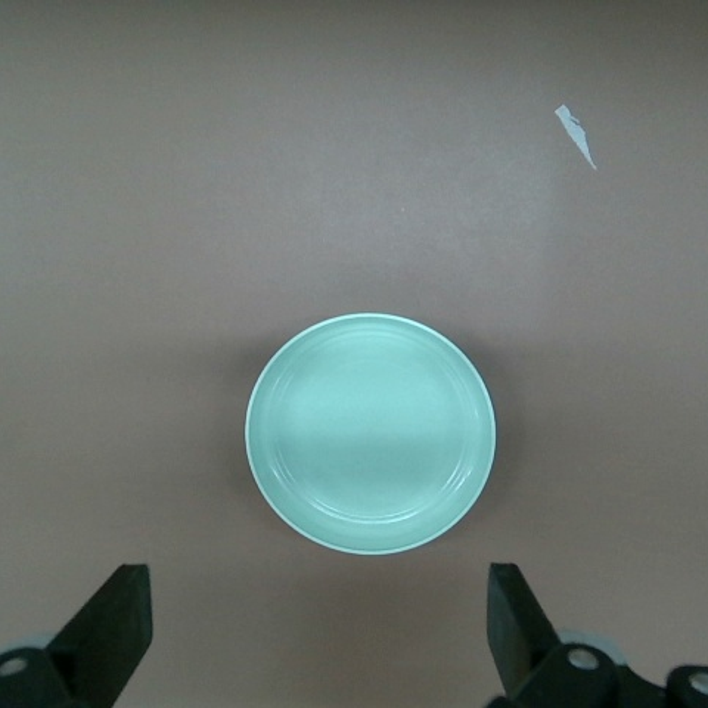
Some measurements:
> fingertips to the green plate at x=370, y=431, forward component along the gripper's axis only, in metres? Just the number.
0.31
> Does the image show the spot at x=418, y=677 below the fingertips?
yes
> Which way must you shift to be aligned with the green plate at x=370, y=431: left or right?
right
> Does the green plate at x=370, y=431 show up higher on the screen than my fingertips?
yes
